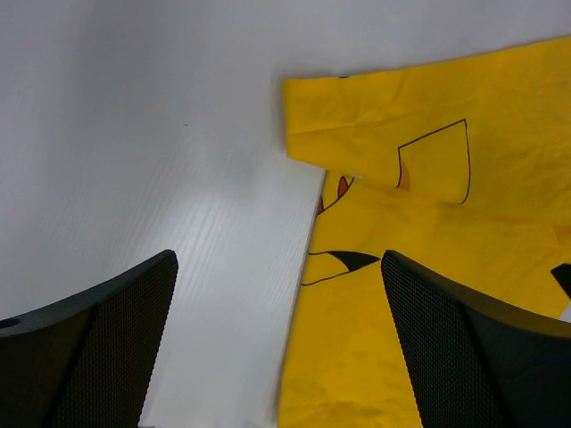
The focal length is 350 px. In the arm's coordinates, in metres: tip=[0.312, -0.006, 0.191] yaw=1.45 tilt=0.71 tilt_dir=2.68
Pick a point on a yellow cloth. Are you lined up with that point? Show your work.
Yellow cloth: pixel (468, 134)
Going straight down, the gripper lands at: (226, 196)
Offset right in the image ~ 0.246 m
Offset up in the image ~ 0.056 m
Image right, in the arm's axes = (cos(yaw), sin(yaw)) = (cos(1.45), sin(1.45)) = (0.121, 0.993)
Image up, in the arm's axes = (-sin(yaw), cos(yaw)) = (-0.993, 0.121)
Move = offset right * image right + offset up * image up = 0.246 * (0.121, 0.993) + 0.056 * (-0.993, 0.121) = (-0.026, 0.251) m
Target = tip + move = (0.312, -0.006) + (-0.026, 0.251) = (0.286, 0.245) m
Length of the move = sqrt((-0.026)**2 + 0.251**2) = 0.252 m
Lined up (within 0.02 m)? 0.252 >= 0.02, so no
